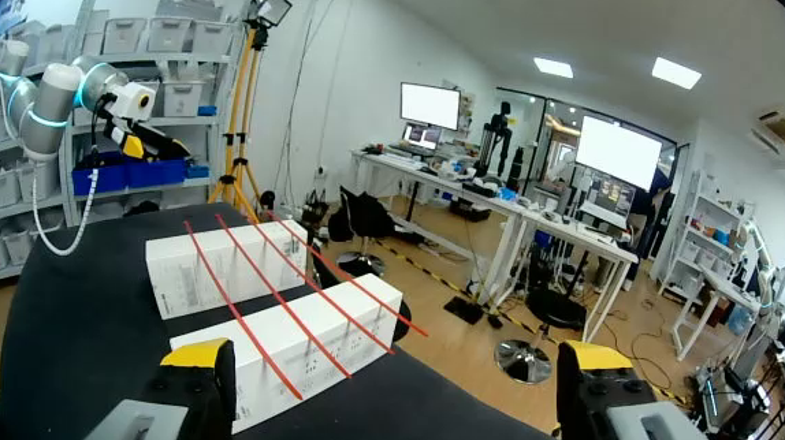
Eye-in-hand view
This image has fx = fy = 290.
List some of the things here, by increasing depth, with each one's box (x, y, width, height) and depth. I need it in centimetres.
white cardboard box: [171, 275, 231, 158], 22.9 cm
white cardboard box: [145, 220, 161, 100], 33.1 cm
white storage bin: [193, 20, 39, 35], 129.0 cm
white storage bin: [163, 81, 41, 37], 130.0 cm
black office chair: [330, 187, 64, 89], 189.1 cm
computer monitor: [401, 82, 60, 49], 242.1 cm

